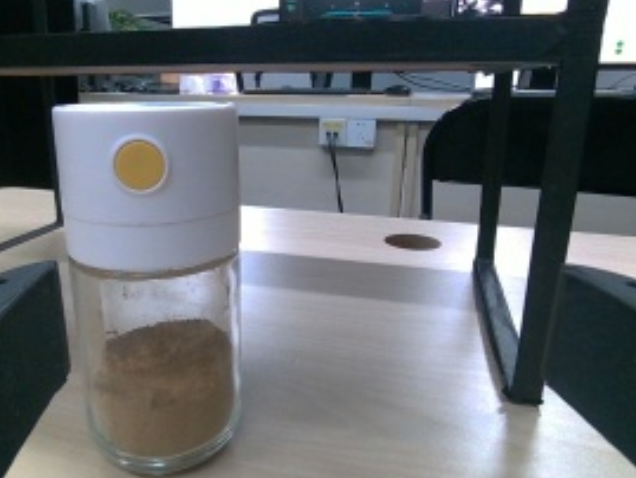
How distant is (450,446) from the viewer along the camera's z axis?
0.858 ft

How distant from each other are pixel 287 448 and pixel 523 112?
84.0cm

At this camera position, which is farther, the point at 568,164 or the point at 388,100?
the point at 388,100

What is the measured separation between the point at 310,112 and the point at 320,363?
4.717 feet

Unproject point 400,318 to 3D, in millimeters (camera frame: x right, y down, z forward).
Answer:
(61, 60, 399)

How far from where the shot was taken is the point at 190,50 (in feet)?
0.754

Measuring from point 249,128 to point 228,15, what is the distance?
1.546 meters

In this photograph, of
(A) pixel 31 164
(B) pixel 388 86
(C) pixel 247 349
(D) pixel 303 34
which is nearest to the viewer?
(D) pixel 303 34

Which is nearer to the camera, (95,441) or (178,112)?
(178,112)

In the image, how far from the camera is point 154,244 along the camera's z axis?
0.183 metres

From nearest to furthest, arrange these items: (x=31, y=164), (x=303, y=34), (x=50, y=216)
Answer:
(x=303, y=34) → (x=50, y=216) → (x=31, y=164)

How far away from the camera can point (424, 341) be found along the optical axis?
0.366 m

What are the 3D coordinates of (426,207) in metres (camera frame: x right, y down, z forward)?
(0.226, -0.067, 1.124)

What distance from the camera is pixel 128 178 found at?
0.569 feet

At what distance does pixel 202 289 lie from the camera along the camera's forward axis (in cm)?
20.2

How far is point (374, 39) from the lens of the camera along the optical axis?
21.3cm

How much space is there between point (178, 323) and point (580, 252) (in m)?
0.489

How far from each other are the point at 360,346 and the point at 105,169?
22.8cm

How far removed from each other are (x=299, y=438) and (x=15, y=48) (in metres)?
0.251

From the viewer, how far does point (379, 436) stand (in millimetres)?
264

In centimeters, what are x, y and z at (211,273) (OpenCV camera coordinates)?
(-4.3, 1.4, 20.3)

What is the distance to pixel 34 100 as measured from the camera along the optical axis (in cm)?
152.3

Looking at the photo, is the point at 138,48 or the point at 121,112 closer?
the point at 121,112
